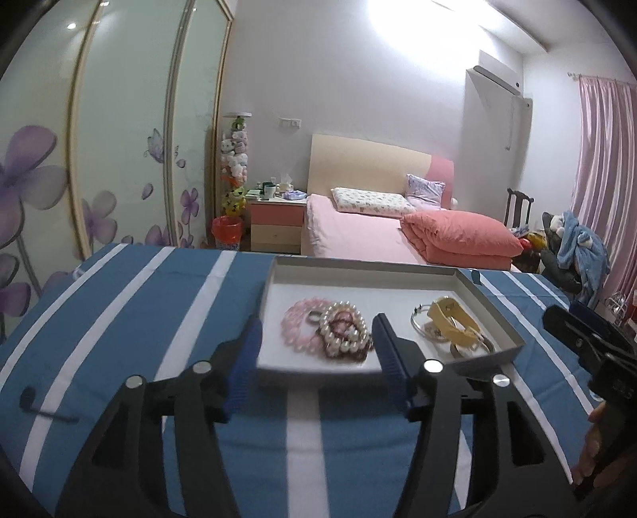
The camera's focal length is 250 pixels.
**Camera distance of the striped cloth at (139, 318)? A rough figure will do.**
0.24 m from the camera.

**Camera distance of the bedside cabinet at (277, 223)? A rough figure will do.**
1.96 m from the camera.

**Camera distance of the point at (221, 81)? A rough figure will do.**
1.64 m from the camera.

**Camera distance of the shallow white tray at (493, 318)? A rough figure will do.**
0.29 m from the camera.

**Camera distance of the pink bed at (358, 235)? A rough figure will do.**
1.44 m from the camera.

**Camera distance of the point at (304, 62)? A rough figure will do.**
1.67 m from the camera.

